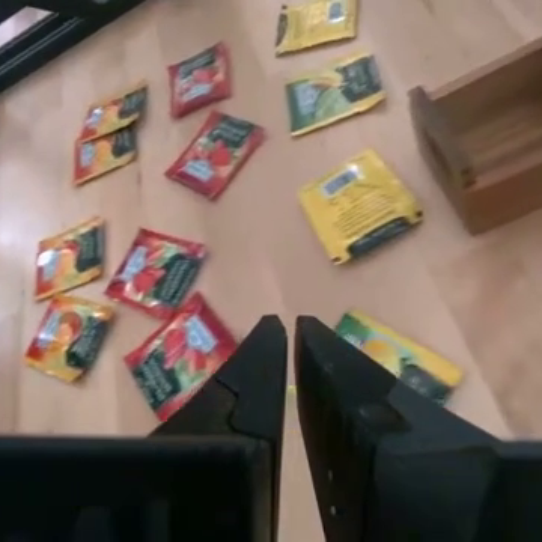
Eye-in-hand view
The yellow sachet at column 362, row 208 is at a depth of 13.1 inches.
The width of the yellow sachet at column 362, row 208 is 2.6 inches.
